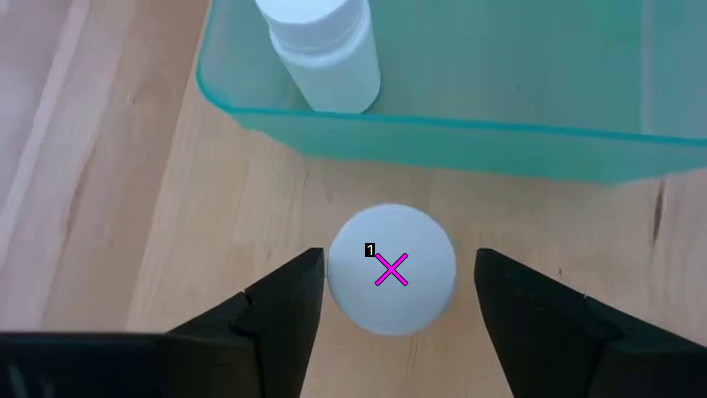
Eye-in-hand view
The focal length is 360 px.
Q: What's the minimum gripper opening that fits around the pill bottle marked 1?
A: ~4 centimetres
